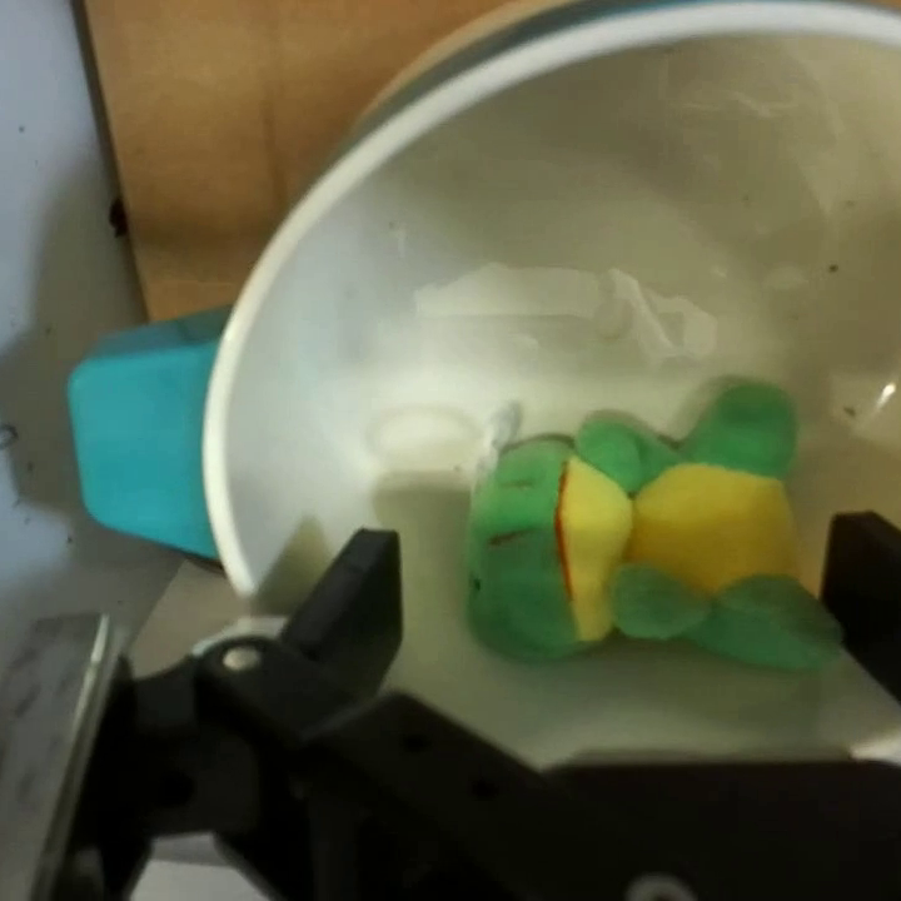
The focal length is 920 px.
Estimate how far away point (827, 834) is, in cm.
8.1
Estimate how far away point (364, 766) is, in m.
0.086
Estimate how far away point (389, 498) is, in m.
0.170
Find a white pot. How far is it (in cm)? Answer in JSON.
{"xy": [783, 187], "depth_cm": 14.9}
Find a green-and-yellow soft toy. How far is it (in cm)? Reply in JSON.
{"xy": [658, 533], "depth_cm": 16.1}
